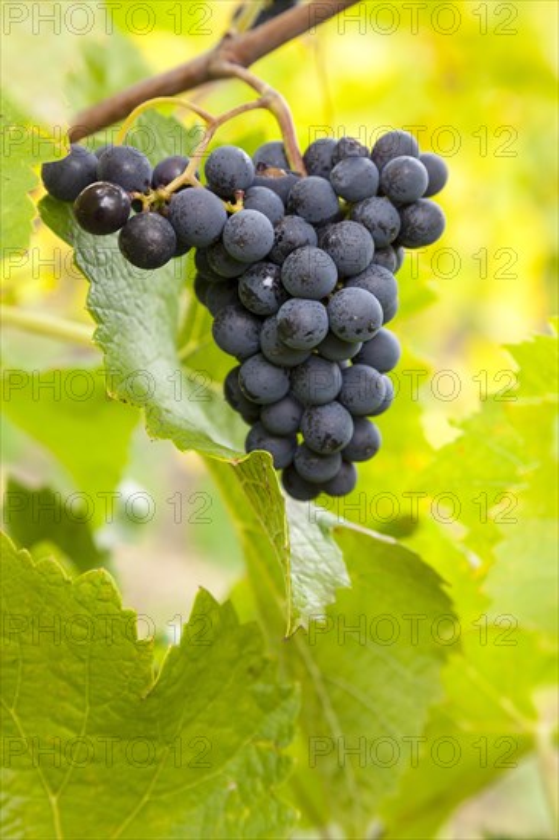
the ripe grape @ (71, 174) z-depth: 45 cm.
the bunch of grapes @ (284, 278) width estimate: 10 cm.
